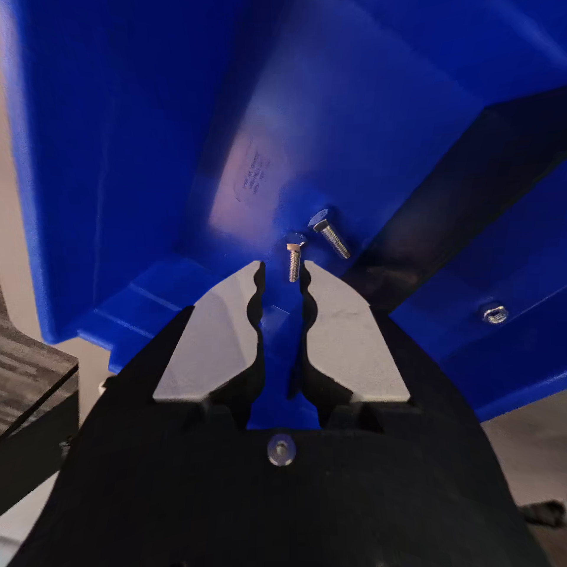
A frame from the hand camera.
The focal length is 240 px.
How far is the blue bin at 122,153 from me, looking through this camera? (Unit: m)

0.104 meters

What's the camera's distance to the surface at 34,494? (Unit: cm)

302.6 centimeters

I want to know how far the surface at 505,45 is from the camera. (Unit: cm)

8.5 centimeters

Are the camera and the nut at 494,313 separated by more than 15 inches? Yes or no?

No

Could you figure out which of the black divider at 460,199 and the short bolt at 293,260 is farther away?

The short bolt

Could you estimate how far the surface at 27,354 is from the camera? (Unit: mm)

1870 millimeters

